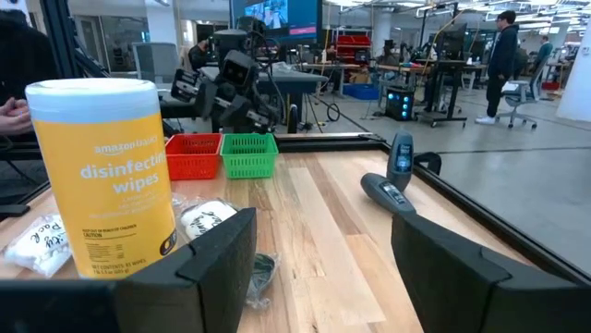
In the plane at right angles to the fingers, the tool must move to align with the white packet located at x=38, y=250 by 30.5 cm to the left and 15.1 cm down.
